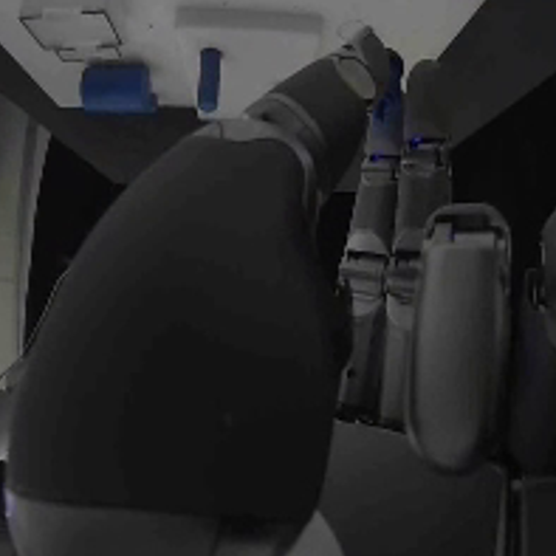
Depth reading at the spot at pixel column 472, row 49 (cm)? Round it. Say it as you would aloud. Twenty-eight centimetres.
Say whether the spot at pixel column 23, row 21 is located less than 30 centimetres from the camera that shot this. Yes.
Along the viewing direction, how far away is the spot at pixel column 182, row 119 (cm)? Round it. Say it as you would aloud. Forty-four centimetres.
